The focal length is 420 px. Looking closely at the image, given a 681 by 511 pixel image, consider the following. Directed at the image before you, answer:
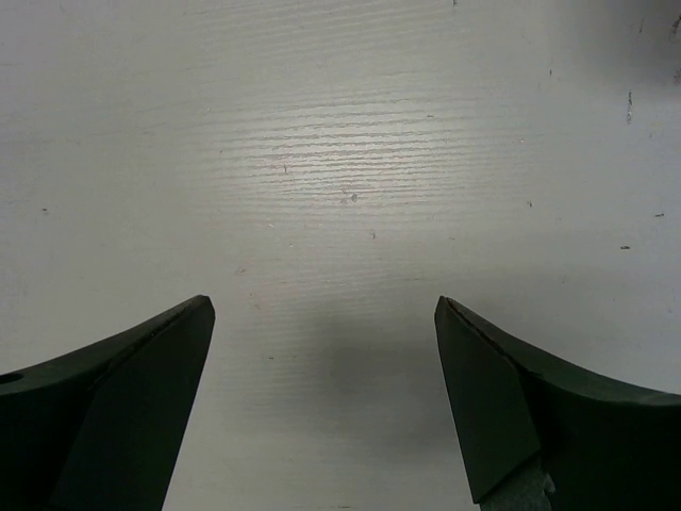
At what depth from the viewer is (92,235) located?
246 millimetres

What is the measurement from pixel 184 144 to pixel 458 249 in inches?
6.35

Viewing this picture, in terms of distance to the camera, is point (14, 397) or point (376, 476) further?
point (376, 476)

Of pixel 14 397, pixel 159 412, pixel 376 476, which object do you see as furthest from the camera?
pixel 376 476

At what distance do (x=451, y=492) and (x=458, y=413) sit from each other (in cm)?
13.7

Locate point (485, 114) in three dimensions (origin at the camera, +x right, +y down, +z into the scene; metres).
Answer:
(0.073, -0.075, 0.210)

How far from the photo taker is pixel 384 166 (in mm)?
219

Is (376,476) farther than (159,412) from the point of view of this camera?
Yes

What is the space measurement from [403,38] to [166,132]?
0.139m

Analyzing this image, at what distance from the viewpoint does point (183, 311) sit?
0.411ft

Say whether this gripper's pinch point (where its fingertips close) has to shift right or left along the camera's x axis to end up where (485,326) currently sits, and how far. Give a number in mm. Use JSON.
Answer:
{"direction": "right", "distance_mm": 46}

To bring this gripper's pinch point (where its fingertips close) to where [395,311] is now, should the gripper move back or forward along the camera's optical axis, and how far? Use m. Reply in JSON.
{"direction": "forward", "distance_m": 0.076}

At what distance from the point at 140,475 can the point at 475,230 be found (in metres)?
0.179

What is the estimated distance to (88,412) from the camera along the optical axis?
0.077 metres

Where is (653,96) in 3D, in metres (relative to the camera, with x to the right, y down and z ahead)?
(0.150, -0.079, 0.198)

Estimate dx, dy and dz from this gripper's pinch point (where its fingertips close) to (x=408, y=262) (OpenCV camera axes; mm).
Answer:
(42, -16, 73)

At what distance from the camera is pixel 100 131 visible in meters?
0.239

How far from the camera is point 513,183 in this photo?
0.692 feet

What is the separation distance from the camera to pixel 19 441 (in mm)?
61

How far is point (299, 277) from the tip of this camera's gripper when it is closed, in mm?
84

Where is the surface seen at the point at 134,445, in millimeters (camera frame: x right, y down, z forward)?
(-47, 42, 95)

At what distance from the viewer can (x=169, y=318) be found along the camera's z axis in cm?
11.7

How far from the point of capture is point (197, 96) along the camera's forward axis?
0.230 meters

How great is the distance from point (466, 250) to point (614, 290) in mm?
76

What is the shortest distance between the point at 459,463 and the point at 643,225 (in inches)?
6.16

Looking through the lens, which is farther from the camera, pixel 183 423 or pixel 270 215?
pixel 270 215

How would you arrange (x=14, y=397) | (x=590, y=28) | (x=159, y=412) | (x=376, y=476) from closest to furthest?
(x=14, y=397) < (x=159, y=412) < (x=590, y=28) < (x=376, y=476)
